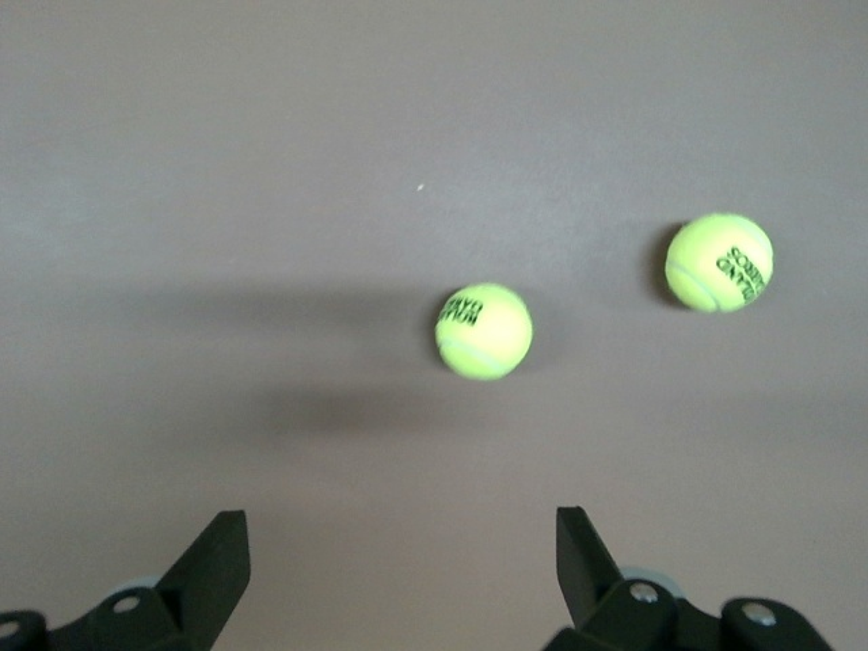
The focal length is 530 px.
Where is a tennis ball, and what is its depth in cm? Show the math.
Location: (486, 331)
Endpoints: (448, 366), (519, 295)
Apparent span = √((519 − 448)² + (366 − 295)²) = 100 px
True span ≈ 7.0 cm
Depth = focal length × true span ÷ apparent span = 530 × 7.0 ÷ 100 = 37.1 cm
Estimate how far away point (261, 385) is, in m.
0.414
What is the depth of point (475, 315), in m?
0.351
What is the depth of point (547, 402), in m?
0.416
